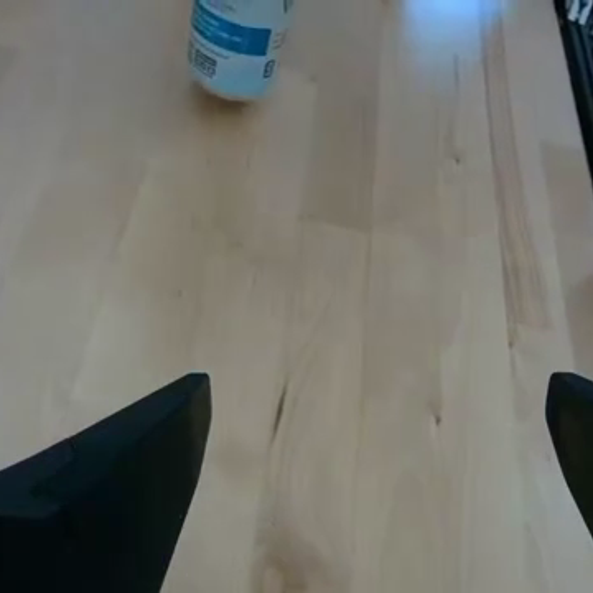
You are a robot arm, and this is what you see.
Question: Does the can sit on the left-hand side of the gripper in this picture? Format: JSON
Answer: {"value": true}

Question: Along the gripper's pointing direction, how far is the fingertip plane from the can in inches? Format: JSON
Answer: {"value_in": 9.2}

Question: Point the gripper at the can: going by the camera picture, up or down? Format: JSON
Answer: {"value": "up"}

